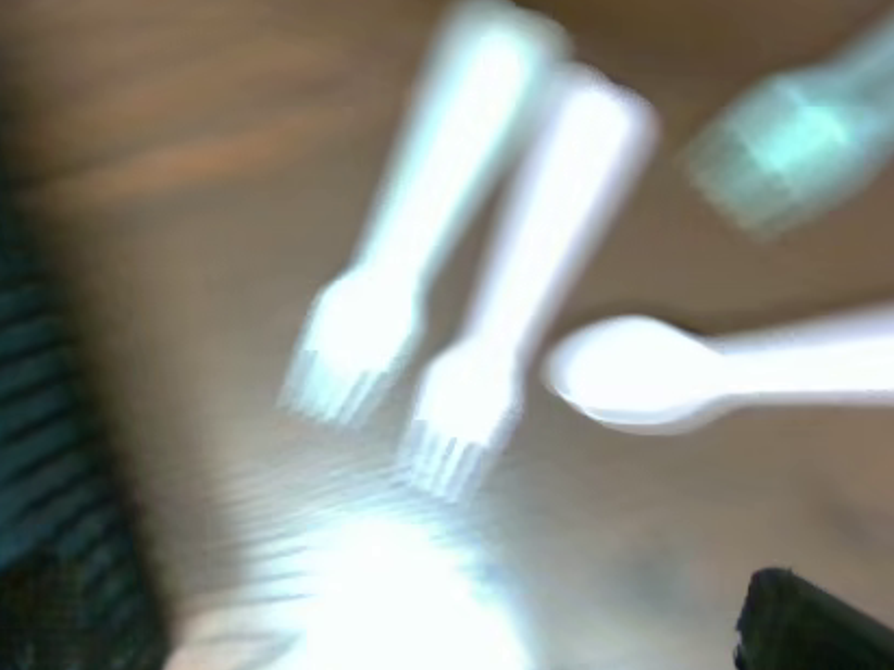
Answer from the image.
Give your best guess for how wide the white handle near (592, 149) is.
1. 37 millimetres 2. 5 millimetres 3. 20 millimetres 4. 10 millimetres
1
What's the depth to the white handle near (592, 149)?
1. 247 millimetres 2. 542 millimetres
1
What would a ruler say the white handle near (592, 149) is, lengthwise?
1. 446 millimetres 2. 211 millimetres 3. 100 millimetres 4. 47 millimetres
3
